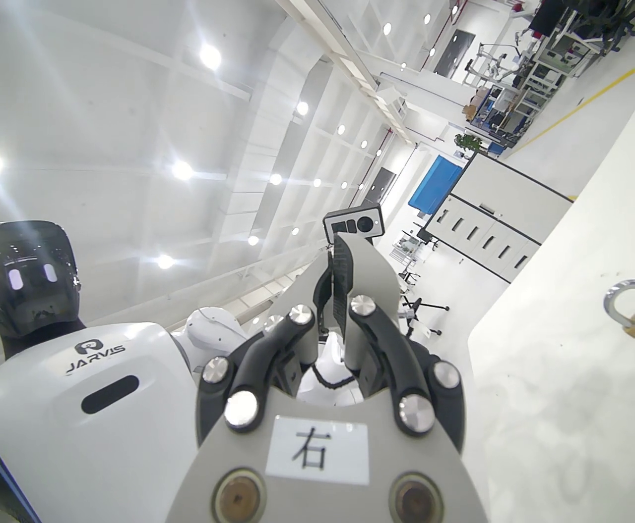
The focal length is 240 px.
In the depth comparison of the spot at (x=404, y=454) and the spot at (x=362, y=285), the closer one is the spot at (x=404, y=454).
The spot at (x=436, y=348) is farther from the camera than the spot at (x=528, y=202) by 100 centimeters.
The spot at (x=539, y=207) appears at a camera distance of 174 centimeters.
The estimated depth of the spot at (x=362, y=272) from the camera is 11 centimeters.
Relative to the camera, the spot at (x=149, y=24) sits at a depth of 214 centimeters.
